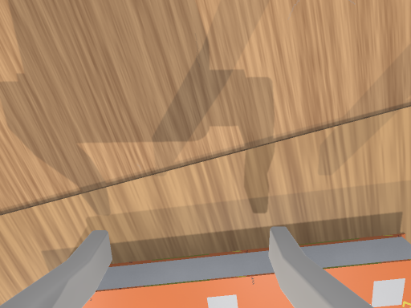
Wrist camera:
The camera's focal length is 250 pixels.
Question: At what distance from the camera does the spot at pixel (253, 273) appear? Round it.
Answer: approximately 0.14 metres

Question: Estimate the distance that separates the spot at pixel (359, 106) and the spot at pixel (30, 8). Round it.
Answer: approximately 0.17 metres

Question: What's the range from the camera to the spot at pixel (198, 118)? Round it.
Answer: approximately 0.13 metres

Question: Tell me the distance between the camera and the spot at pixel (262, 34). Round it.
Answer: approximately 0.12 metres

